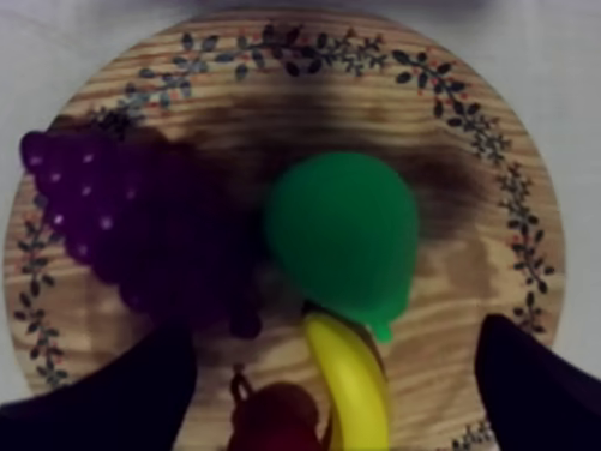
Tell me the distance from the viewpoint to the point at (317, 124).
The point at (317, 124) appears at a camera distance of 21.5 cm.
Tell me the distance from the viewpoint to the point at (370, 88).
The point at (370, 88) appears at a camera distance of 21.2 cm.
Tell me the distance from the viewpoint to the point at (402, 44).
The point at (402, 44) appears at a camera distance of 20.6 cm.
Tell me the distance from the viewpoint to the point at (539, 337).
The point at (539, 337) appears at a camera distance of 24.3 cm.
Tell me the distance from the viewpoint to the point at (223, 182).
The point at (223, 182) appears at a camera distance of 21.8 cm.
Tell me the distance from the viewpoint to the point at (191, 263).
The point at (191, 263) appears at a camera distance of 18.8 cm.
